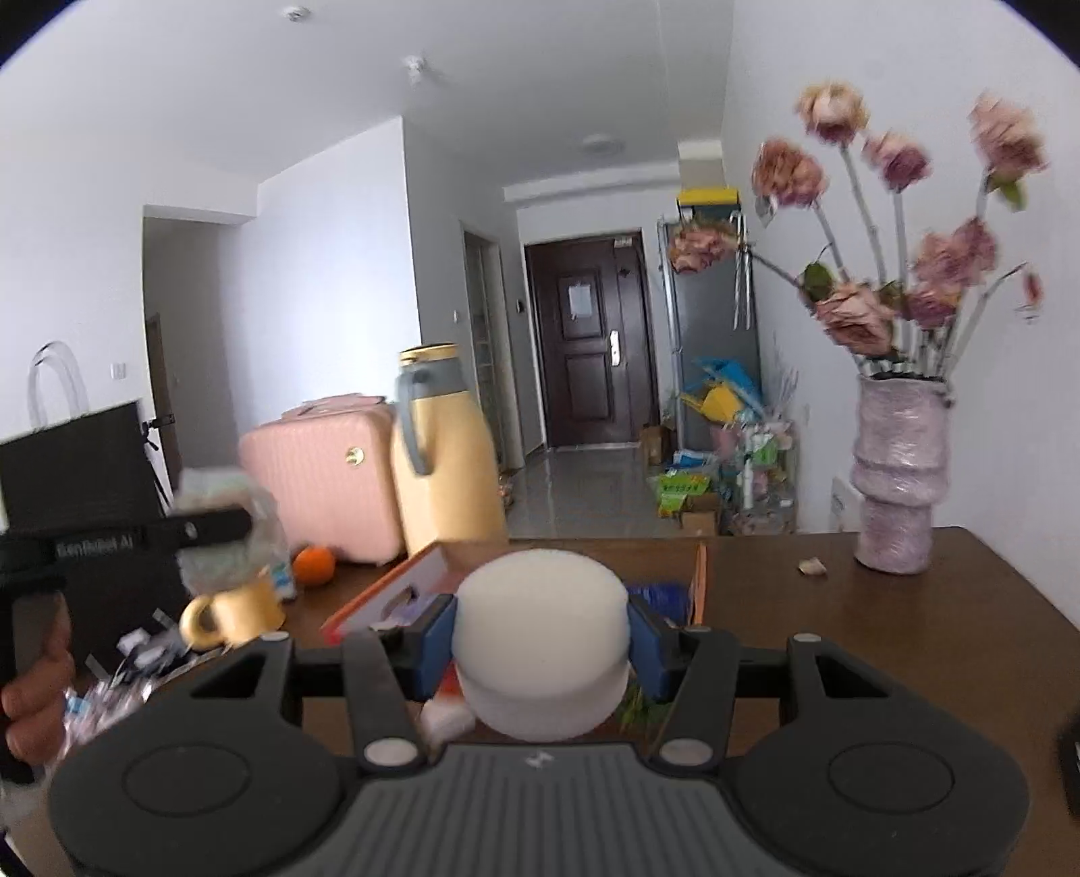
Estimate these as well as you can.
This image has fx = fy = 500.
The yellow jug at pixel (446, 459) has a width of 0.136 m.
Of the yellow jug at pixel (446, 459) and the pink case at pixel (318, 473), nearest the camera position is the yellow jug.
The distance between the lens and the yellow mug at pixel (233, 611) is 0.512 m.
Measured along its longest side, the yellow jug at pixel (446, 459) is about 0.249 m.
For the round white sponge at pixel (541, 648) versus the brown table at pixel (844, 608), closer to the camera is the round white sponge.
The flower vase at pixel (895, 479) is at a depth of 0.477 m.
